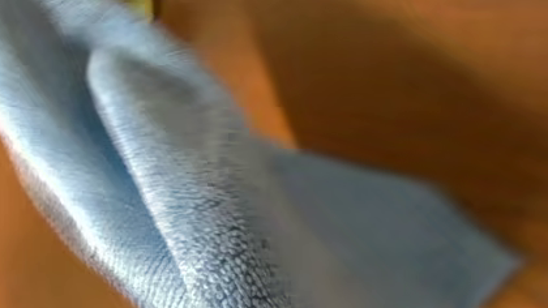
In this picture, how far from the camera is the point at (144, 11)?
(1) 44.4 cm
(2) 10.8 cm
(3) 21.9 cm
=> (1) 44.4 cm
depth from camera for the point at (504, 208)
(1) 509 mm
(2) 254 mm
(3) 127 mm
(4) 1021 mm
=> (2) 254 mm
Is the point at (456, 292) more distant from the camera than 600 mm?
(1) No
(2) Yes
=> (1) No
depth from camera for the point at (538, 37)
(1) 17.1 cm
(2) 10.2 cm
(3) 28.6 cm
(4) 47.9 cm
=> (3) 28.6 cm
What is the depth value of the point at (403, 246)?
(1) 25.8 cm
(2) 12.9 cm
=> (1) 25.8 cm
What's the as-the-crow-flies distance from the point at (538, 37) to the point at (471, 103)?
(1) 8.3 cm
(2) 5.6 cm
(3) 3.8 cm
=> (2) 5.6 cm
